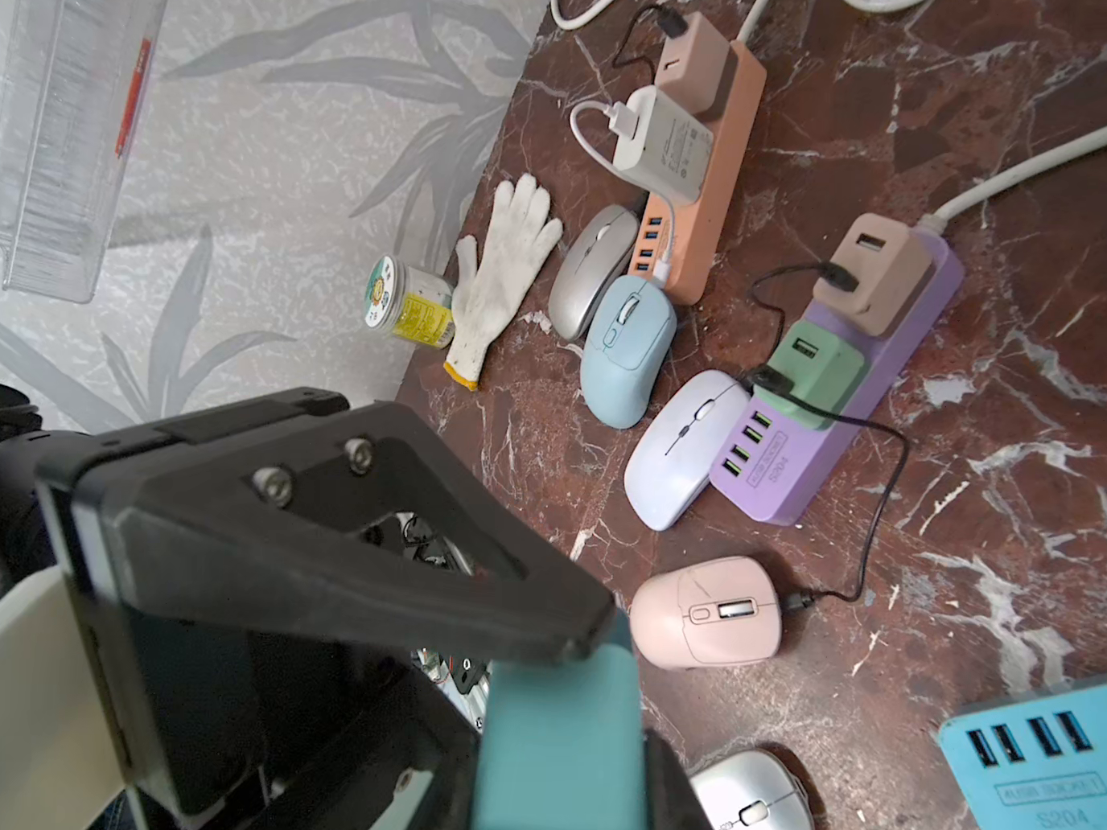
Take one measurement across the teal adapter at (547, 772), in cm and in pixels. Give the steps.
Real span ≈ 2.5 cm
Edge pixels: (473, 772), (645, 772)
Span in pixels = 645 - 473 = 172 px
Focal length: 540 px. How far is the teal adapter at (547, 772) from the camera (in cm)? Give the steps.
Distance = focal length × real span / span in pixels = 540 × 2.5 / 172 = 7.8 cm
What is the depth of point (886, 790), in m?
0.27
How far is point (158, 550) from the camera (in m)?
0.09
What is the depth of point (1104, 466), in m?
0.23
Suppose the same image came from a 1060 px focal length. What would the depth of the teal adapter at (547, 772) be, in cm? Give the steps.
Distance = focal length × real span / span in pixels = 1060 × 2.5 / 172 = 15.4 cm
